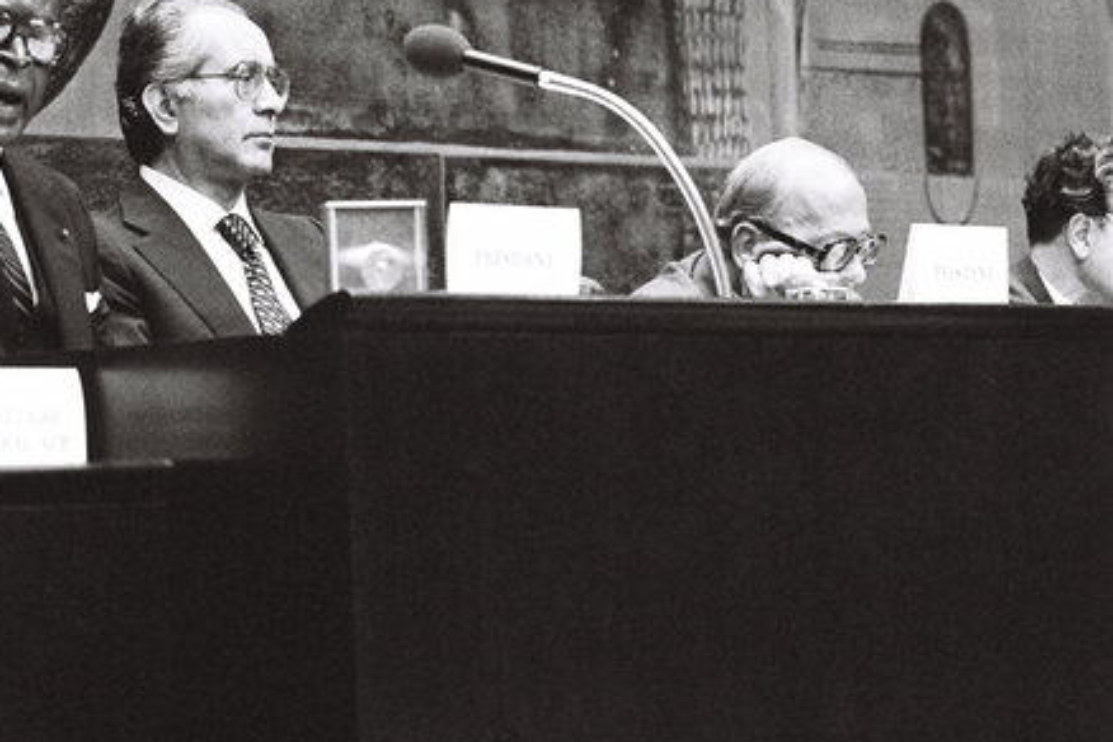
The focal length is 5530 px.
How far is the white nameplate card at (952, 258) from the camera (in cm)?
628.1
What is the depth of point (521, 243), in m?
5.18
